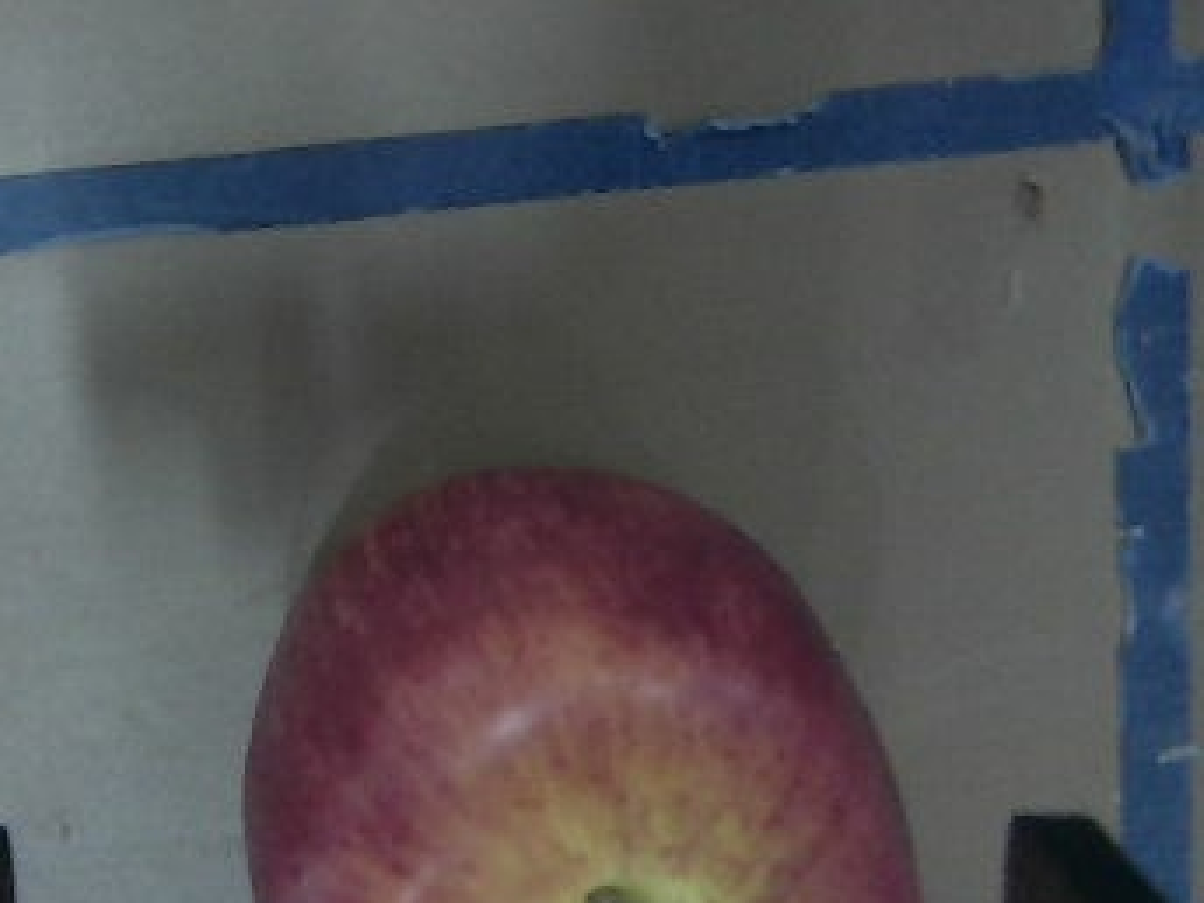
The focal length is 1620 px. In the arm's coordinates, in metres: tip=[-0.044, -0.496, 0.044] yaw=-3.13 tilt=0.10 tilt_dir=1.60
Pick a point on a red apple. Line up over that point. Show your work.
Red apple: at (579, 838)
Spot straight below the gripper: (498, 856)
Offset right in the image: about 0.008 m
Offset up in the image: about 0.004 m
Image right, in the arm's axes = (cos(yaw), sin(yaw)) = (cos(-3.13), sin(-3.13)) = (-1.000, -0.012)
Image up, in the arm's axes = (-sin(yaw), cos(yaw)) = (0.012, -1.000)
Move = offset right * image right + offset up * image up = 0.008 * (-1.000, -0.012) + 0.004 * (0.012, -1.000) = (-0.008, -0.004) m
Target = tip + move = (-0.044, -0.496) + (-0.008, -0.004) = (-0.052, -0.500) m
Length of the move = sqrt((-0.008)^2 + (-0.004)^2) = 0.009 m
Already lined up (within 0.02 m)? 0.009 < 0.02, so yes
